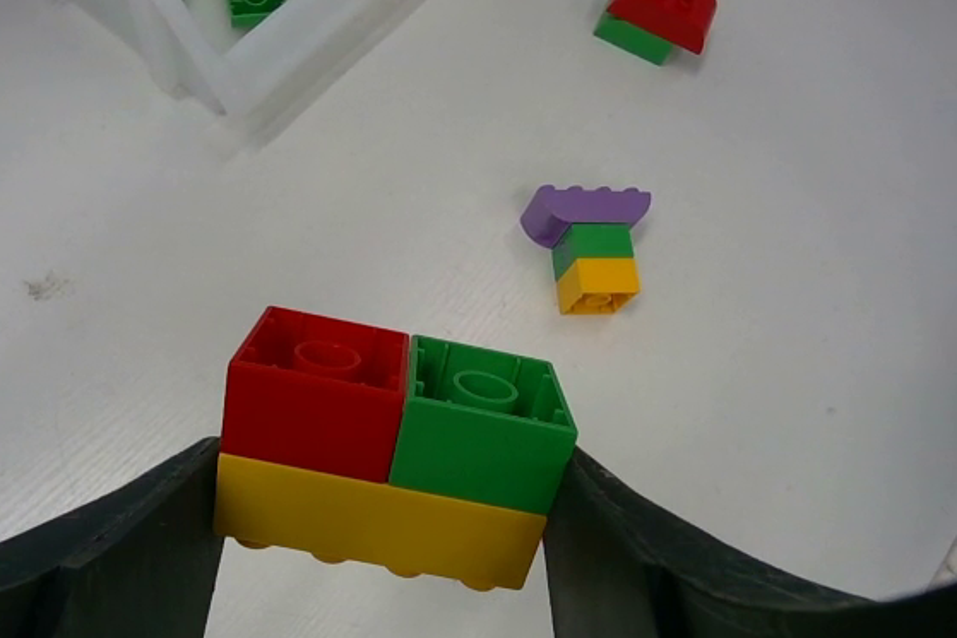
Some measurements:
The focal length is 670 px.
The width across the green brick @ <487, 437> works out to 3.1 centimetres.
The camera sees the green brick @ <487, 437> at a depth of 11.8 centimetres.
